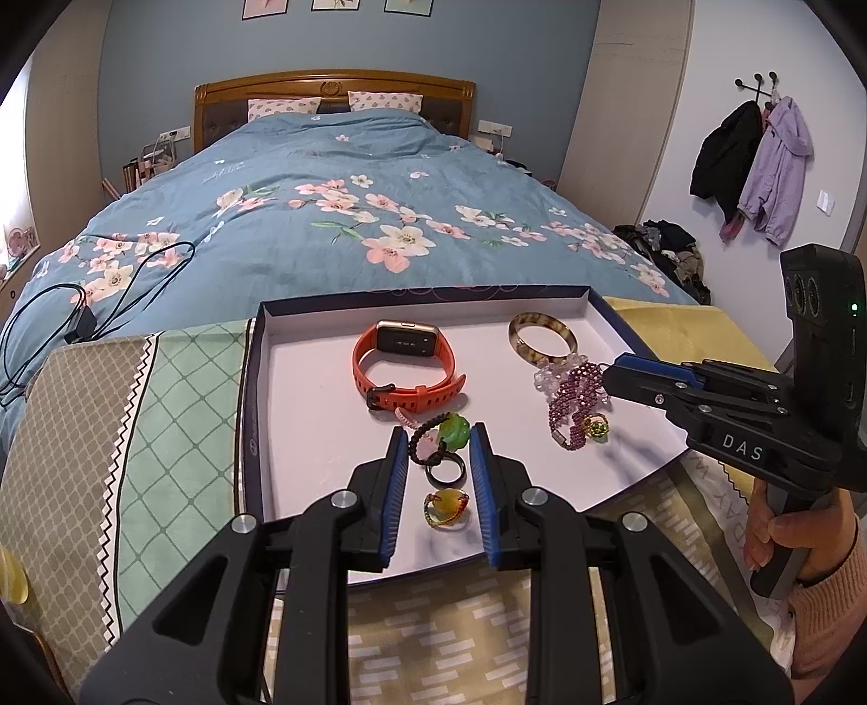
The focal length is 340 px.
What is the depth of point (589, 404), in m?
0.220
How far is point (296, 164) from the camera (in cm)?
74.3
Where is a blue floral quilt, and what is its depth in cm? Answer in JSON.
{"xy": [296, 204], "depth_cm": 51.9}
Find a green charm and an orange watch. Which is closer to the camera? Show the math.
Green charm: pixel (455, 427), depth ~ 12.7 cm
Orange watch: pixel (389, 336), depth ~ 22.4 cm
Comparison: 12.7 < 22.4
Closer to the camera: green charm
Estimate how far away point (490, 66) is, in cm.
162.2
